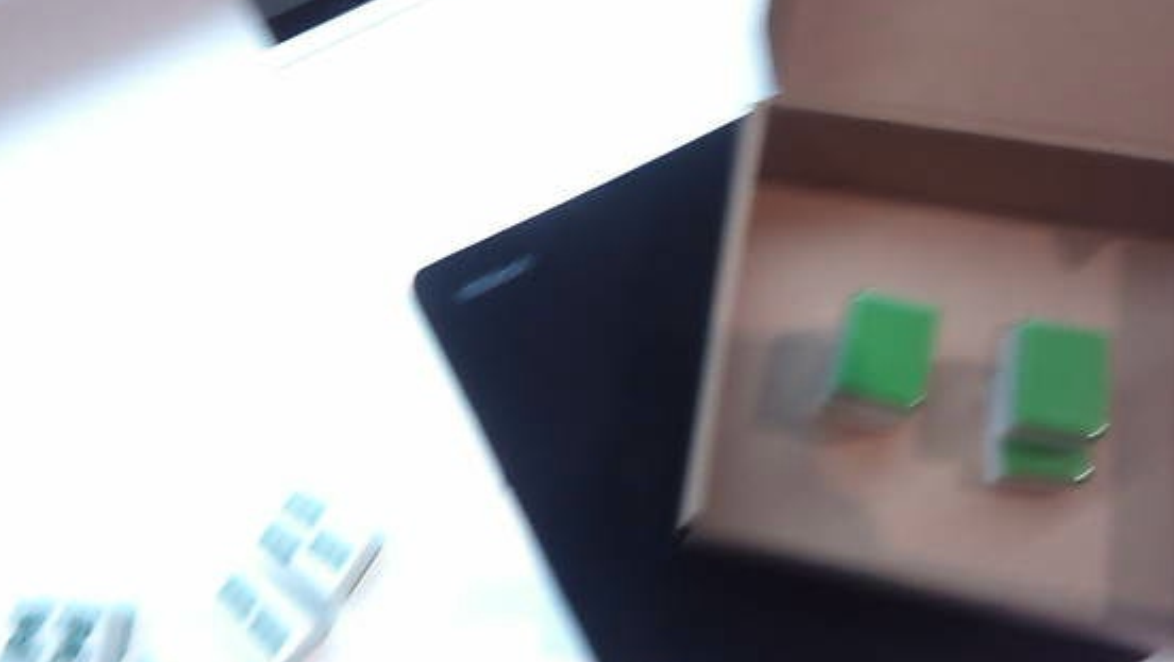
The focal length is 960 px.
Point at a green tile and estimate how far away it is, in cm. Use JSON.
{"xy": [885, 354], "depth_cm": 37.2}
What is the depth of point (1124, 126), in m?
0.38
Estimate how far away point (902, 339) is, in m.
0.37
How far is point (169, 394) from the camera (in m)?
0.45
